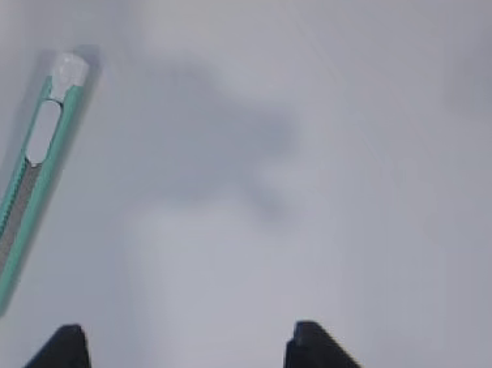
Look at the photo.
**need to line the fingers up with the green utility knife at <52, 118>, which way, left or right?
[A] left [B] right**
[A]

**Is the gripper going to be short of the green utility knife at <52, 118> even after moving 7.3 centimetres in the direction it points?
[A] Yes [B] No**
[A]

